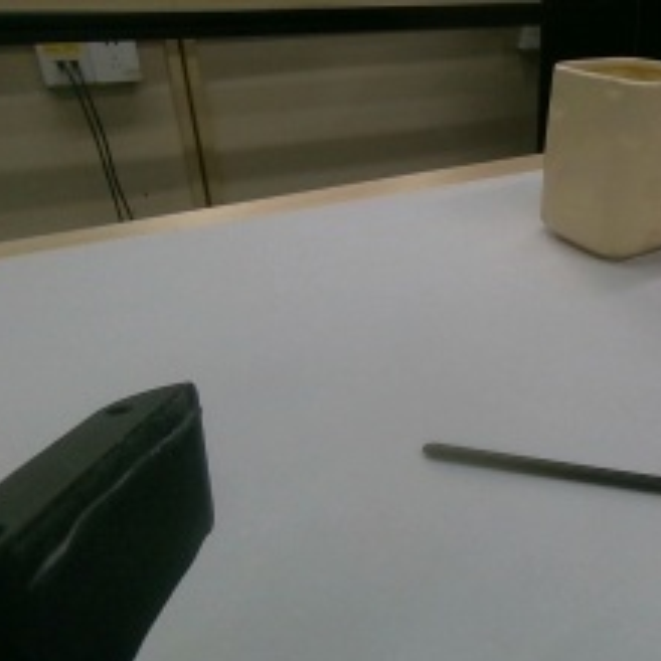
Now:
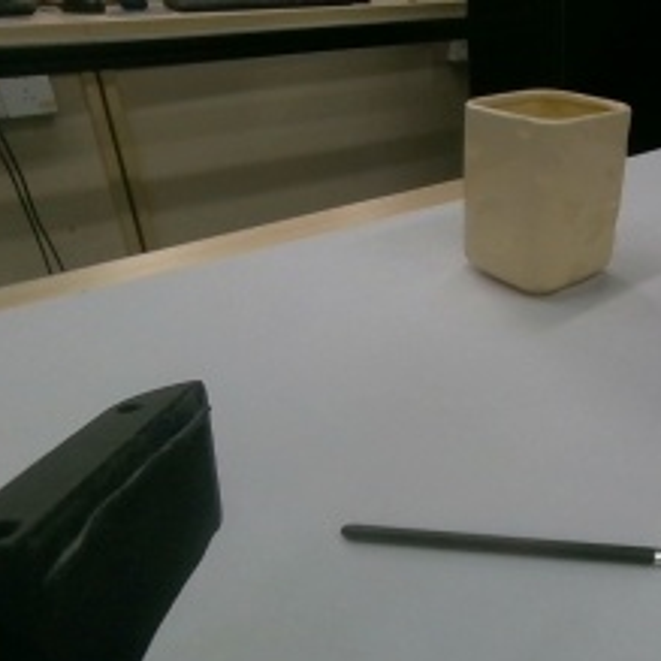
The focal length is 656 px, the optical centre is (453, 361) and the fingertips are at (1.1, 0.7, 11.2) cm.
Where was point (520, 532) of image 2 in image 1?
[595, 464]
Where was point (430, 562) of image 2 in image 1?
[507, 483]
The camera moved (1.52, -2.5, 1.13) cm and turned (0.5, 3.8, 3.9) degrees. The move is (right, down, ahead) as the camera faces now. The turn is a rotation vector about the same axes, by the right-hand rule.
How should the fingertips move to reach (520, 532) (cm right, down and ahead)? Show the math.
Match in image 1: (595, 464)
Lens distortion: small
Without the rotation = (595, 464) rotated by (-0.5, -3.8, -3.9) degrees = (557, 460)
Disparity in y = 460 - 532 = -72 px
Pixels from centre = 460 - 361 = 99 px
Depth = (focal length × move down - pixels from centre × move ahead) / disparity = (656 × (-2.5) - 99 × 1.13) / (-72) = (-1640 - 111.87) / (-72) = -1751.87 / (-72) = 24.3 cm
Right of the camera = (x - centre x) × depth / focal length = (520 - 453) × 24.3 / 656 = 2.5 cm
Down from the camera = (y - centre y) × depth / focal length = (532 - 361) × 24.3 / 656 = 6.3 cm
From the fingertips = (right, down, depth) - fingertips = (2.5, 6.3, 24.3) - (1.1, 0.7, 11.2) = (1.4, 5.6, 13.1) cm
Between the fingers? no
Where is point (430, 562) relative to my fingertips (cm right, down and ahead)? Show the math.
Match in image 1: (507, 483)
Lens distortion: small
Without the rotation = (507, 483) rotated by (-0.5, -3.8, -3.9) degrees = (472, 486)
Disparity in y = 486 - 562 = -76 px
Pixels from centre = 486 - 361 = 125 px
Depth = (focal length × move down - pixels from centre × move ahead) / disparity = (656 × (-2.5) - 125 × 1.13) / (-76) = (-1640 - 141.25) / (-76) = -1781.25 / (-76) = 23.4 cm
Right of the camera = (x - centre x) × depth / focal length = (430 - 453) × 23.4 / 656 = -0.8 cm
Down from the camera = (y - centre y) × depth / focal length = (562 - 361) × 23.4 / 656 = 7.2 cm
From the fingertips = (right, down, depth) - fingertips = (-0.8, 7.2, 23.4) - (1.1, 0.7, 11.2) = (-1.9, 6.5, 12.2) cm
Between the fingers? no
